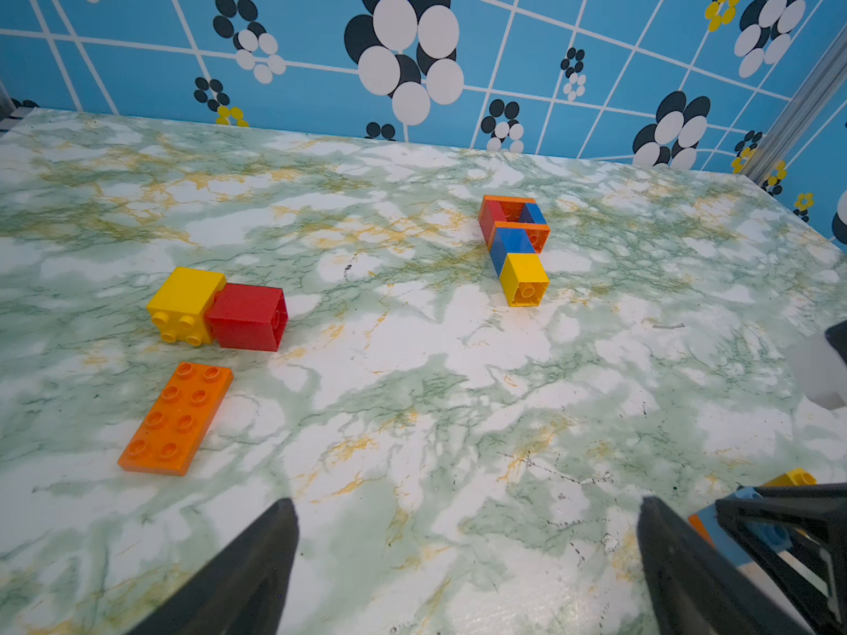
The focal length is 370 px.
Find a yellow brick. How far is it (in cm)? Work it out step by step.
Position in the image: (184, 304)
Opposite edges: (176, 341), (191, 269)
Size in the image = √((191 − 176)² + (341 − 269)²) = 74 px
Physical size ≈ 5.0 cm
Distance = focal length × physical size ÷ size in the image = 370 × 5.0 ÷ 74 = 25.0 cm
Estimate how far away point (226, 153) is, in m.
0.433
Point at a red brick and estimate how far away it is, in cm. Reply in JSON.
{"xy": [249, 315], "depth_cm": 25.7}
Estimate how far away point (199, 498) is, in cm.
20.7
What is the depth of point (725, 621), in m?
0.065
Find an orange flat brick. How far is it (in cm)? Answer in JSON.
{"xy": [176, 418], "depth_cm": 22.3}
